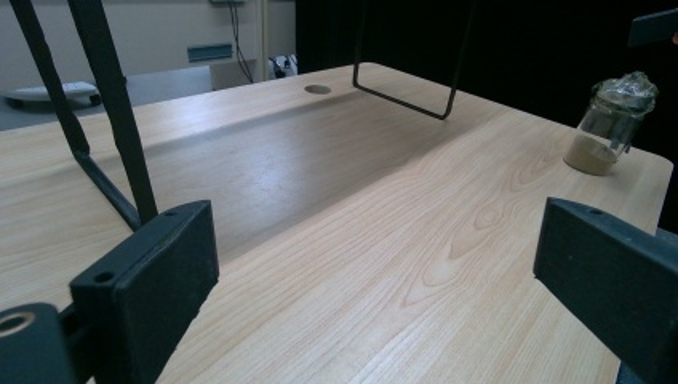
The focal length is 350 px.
Query: What's the range from the camera to the spot at pixel [39, 112]? A rough figure will do. Don't use digits.
Result: One hundred seventy-eight centimetres
Query: How much distance separates the camera from the spot at pixel [504, 213]? A rough figure will do. Don't use digits.
Result: Forty-four centimetres
Query: Tell me the distance from the viewpoint to the spot at pixel [440, 367]. A rough figure will do. Don't use digits.
Result: Twenty-six centimetres
Query: Looking at this photo, is the spot at pixel [146, 256] farther from the camera than the spot at pixel [303, 117]? True or false?
Result: False
